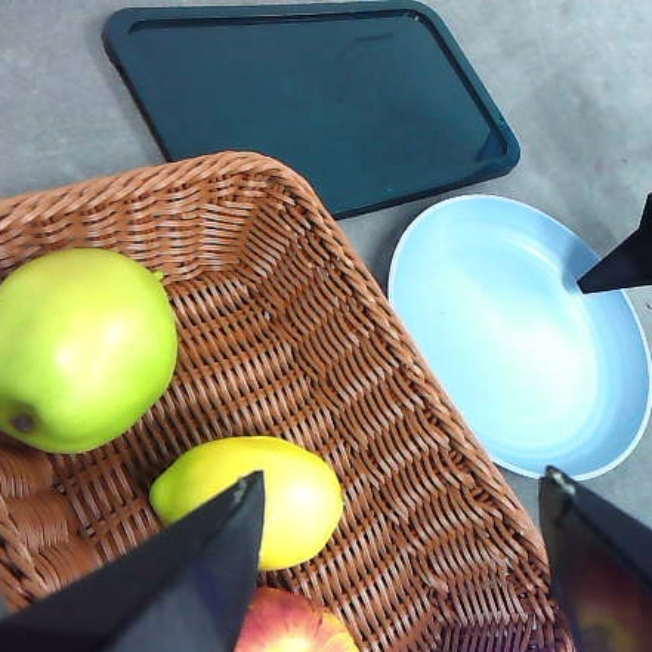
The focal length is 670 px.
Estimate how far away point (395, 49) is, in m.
0.522
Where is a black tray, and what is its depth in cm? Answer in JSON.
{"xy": [312, 89], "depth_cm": 46.4}
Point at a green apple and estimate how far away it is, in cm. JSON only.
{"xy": [73, 351], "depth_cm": 24.5}
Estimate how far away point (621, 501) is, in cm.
44.0
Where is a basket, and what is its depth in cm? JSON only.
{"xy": [365, 490], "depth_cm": 35.0}
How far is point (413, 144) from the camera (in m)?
0.487
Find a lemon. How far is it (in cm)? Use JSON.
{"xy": [299, 503], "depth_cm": 27.5}
